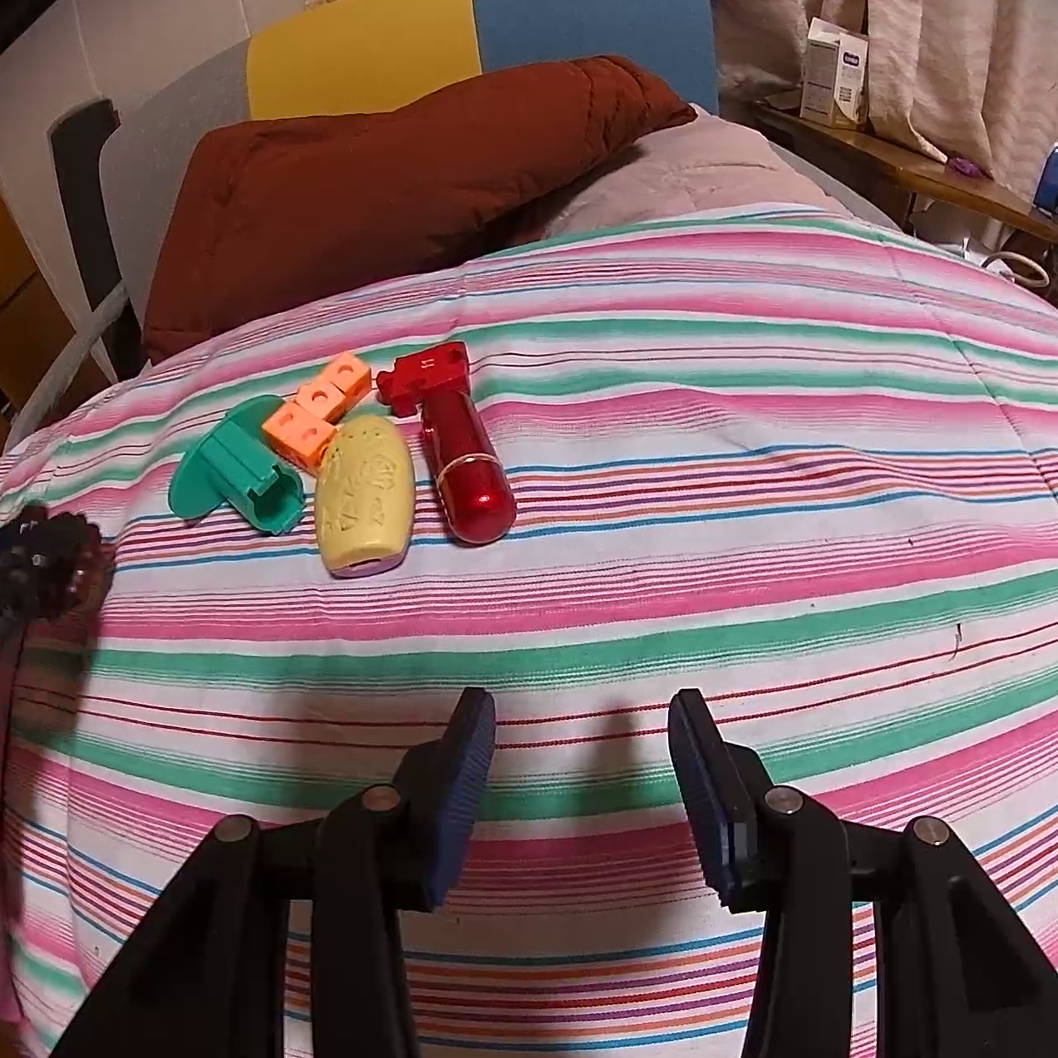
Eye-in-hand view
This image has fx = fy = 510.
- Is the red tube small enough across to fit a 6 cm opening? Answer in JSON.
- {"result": true}
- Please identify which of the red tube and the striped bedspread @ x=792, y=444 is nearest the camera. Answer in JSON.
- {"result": "red tube"}
